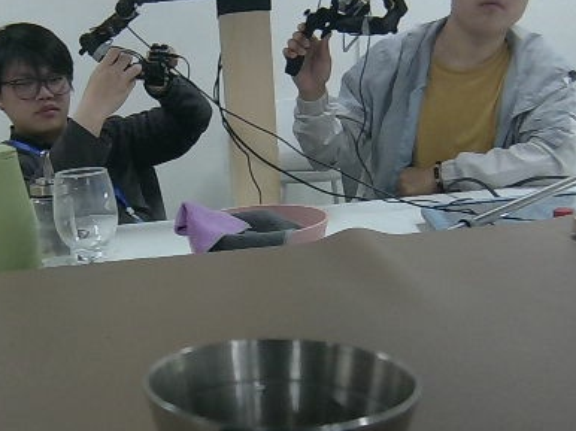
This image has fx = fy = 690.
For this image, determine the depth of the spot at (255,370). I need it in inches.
6.6
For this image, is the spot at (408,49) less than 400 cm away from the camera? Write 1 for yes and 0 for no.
1
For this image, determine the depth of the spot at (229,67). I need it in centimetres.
131.2
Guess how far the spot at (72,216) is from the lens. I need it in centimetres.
80.9
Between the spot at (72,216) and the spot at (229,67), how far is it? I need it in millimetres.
593
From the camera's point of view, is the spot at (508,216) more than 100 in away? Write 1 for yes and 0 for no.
0
